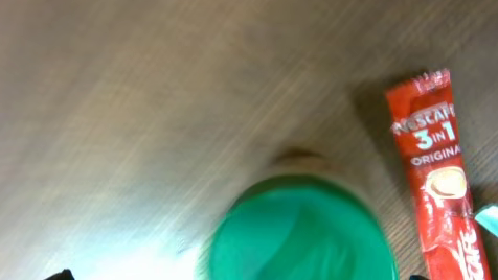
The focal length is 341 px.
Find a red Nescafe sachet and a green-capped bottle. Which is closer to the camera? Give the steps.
Red Nescafe sachet: at (436, 177), depth ≈ 15.9 cm
Green-capped bottle: at (303, 267), depth ≈ 11.4 cm
Compare the depths: 11.4 < 15.9
Answer: green-capped bottle
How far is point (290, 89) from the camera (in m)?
0.187
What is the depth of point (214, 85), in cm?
19.7
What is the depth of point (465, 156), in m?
0.171
